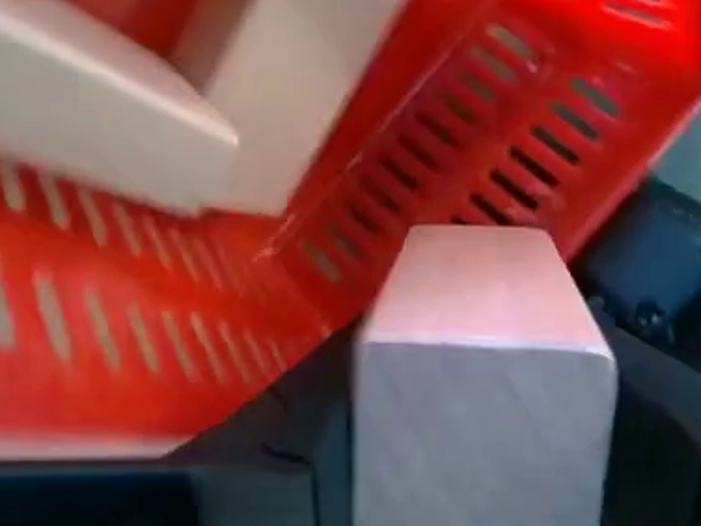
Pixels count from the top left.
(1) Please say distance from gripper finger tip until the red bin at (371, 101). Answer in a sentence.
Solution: Distance from the claw tips to the red bin at (371, 101) is estimated at 0.071 metres.
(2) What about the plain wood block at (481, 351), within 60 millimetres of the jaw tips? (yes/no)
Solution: Yes.
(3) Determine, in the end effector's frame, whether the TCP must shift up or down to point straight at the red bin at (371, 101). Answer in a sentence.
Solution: To aim directly at the red bin at (371, 101), the end effector must shift, in its own frame, up.
